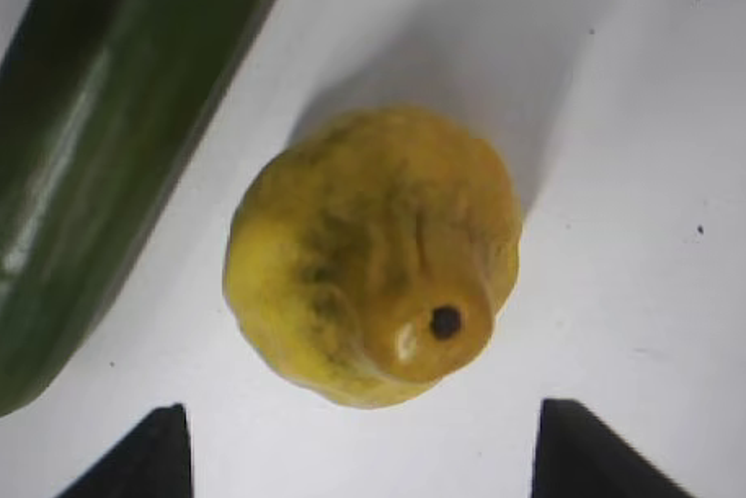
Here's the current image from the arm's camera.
1. Is the cucumber on the gripper's line, within 1.2 inches? Reply YES or NO.
NO.
2. How far is the pear from the end effector fingertips?
About 1.9 inches from the pear.
3. If we only count the gripper's forward direction, how far is the cucumber from the fingertips?
I'd say 3.8 inches.
